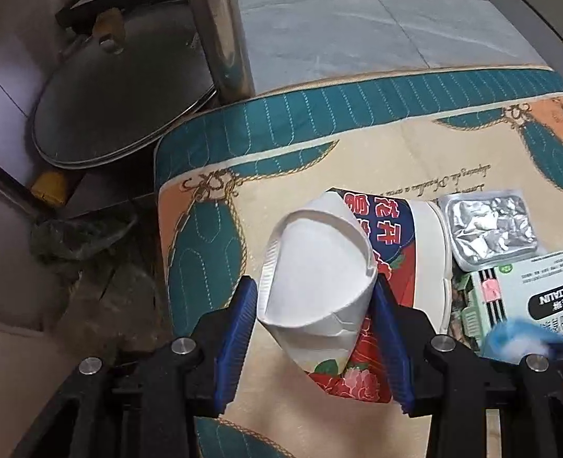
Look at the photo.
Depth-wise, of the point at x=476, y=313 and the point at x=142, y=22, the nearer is the point at x=476, y=313.
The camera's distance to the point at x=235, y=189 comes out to 26 centimeters.
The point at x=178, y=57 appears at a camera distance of 33 centimeters.
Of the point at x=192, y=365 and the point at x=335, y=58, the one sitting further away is the point at x=335, y=58.
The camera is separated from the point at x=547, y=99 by 26 centimeters.
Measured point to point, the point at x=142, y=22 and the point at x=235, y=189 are 35 centimeters apart.
